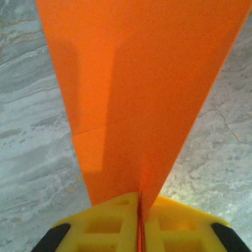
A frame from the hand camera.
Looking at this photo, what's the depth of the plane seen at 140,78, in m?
I'd say 0.100 m.
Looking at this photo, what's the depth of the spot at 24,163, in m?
I'd say 0.105 m.
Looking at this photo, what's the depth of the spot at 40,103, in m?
I'd say 0.106 m.
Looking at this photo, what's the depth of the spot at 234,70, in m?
I'd say 0.092 m.
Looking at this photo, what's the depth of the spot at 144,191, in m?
I'd say 0.094 m.
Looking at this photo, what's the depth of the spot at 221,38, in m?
I'd say 0.095 m.
